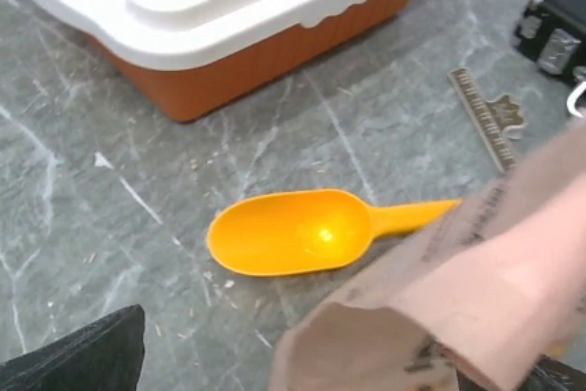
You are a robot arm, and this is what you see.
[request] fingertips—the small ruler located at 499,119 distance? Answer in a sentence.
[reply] The distance separating the small ruler located at 499,119 from the fingertips is 43.8 centimeters.
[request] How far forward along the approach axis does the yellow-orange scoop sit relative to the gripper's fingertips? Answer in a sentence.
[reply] Looking down the gripper's axis, the fingertips are behind the yellow-orange scoop by 19.6 centimeters.
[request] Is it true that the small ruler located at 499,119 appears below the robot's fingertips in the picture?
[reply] No.
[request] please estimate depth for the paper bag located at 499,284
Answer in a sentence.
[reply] From where the picture was taken, the paper bag is about 9.9 centimeters away.
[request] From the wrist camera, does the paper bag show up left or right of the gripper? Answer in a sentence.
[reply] For alignment with the paper bag, the direction of travel is right.
